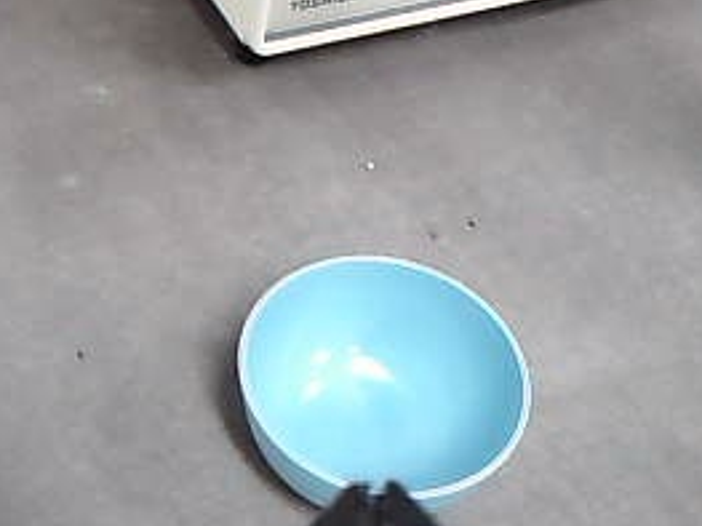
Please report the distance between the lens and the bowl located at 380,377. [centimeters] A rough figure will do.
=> 54 cm
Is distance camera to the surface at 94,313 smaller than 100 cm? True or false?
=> true
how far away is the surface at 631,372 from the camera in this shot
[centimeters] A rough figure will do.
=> 59 cm
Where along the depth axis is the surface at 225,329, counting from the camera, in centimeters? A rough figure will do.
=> 56 cm
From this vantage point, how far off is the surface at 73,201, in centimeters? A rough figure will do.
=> 59 cm
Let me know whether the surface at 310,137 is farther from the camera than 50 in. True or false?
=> false
